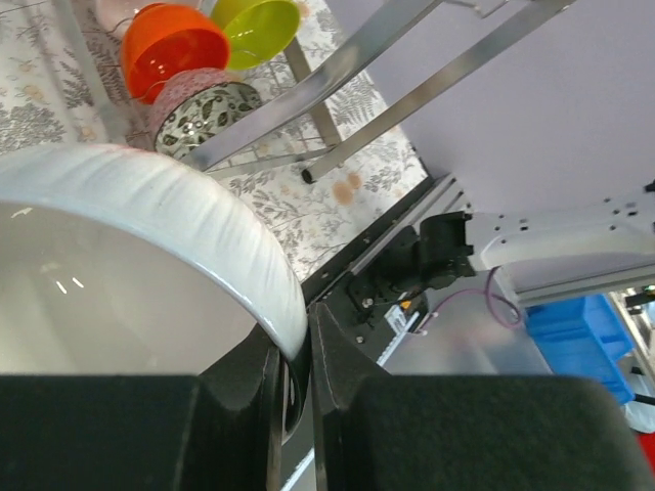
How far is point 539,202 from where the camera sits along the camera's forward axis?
82.0 centimetres

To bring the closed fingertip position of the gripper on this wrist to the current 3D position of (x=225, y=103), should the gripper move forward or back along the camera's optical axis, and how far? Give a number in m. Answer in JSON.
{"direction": "forward", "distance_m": 0.268}

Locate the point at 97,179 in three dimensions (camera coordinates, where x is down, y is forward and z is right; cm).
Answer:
(-1.4, 9.0, -4.8)

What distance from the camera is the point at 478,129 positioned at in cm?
80.7

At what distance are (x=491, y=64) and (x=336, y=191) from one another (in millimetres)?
351

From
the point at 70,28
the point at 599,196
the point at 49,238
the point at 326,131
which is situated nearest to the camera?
the point at 49,238

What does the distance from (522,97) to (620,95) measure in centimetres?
13.6

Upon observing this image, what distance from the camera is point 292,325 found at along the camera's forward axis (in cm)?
10.8

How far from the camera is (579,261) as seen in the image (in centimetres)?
79.7

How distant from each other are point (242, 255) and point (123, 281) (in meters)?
0.087

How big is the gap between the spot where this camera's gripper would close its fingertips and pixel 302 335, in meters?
0.038

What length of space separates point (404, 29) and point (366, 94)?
1.754ft

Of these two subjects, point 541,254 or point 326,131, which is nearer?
point 541,254

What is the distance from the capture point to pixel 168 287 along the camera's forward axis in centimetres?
16.5

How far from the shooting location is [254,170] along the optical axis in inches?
22.29

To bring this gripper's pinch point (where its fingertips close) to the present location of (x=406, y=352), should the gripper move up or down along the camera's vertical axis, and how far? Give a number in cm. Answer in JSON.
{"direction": "down", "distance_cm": 13.7}

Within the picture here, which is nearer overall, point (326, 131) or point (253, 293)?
point (253, 293)

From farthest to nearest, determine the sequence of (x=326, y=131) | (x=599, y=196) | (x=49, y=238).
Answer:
1. (x=599, y=196)
2. (x=326, y=131)
3. (x=49, y=238)

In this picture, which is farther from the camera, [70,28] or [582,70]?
[582,70]

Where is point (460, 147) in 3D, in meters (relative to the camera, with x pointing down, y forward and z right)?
(-0.184, 0.842, 0.249)

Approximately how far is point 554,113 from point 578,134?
0.052 metres

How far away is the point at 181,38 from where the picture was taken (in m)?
0.409

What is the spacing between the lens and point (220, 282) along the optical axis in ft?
0.303

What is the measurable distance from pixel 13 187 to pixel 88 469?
3.09 inches

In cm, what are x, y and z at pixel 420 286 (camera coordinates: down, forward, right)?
(5.8, 62.0, 12.8)

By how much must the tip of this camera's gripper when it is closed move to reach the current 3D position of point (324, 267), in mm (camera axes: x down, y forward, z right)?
(10, 467, 5)

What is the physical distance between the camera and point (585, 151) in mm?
738
